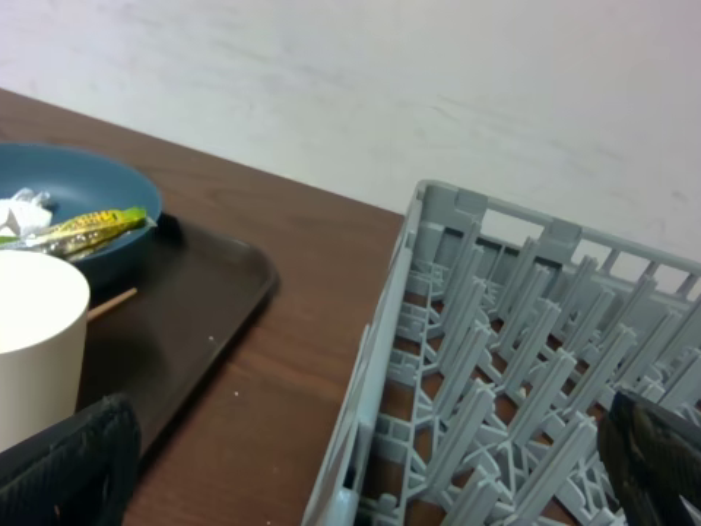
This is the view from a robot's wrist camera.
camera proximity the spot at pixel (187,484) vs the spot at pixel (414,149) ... spot at pixel (187,484)
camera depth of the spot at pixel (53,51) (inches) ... 24.6
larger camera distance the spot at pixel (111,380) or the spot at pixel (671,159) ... spot at pixel (671,159)
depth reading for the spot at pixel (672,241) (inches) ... 22.5
